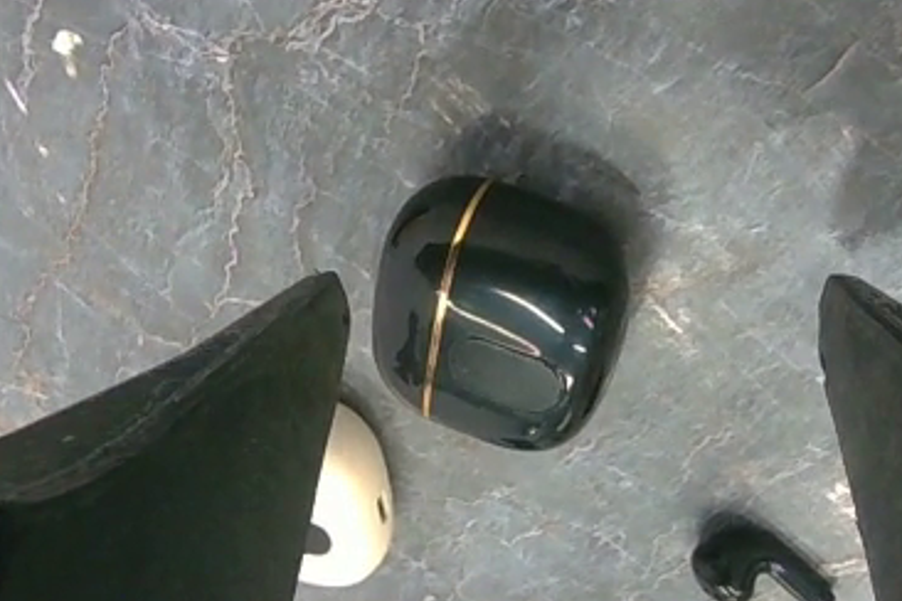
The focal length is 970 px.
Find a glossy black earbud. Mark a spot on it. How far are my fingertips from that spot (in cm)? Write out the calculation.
Where the fingertips would meet: pixel (581, 296), depth ≈ 14.9 cm
Glossy black earbud: pixel (738, 552), depth ≈ 19.8 cm
Ahead = object depth − fingertip depth = 19.8 − 14.9 = 4.9 cm
Right of the fingertips ≈ 3.2 cm
Down from the fingertips ≈ 6.0 cm
Total distance = √(ahead² + right² + down²) = √(4.9² + 3.2² + 6.0²) = 8.4 cm
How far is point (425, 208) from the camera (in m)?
0.162
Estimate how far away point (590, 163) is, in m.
0.165
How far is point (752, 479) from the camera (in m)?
0.194
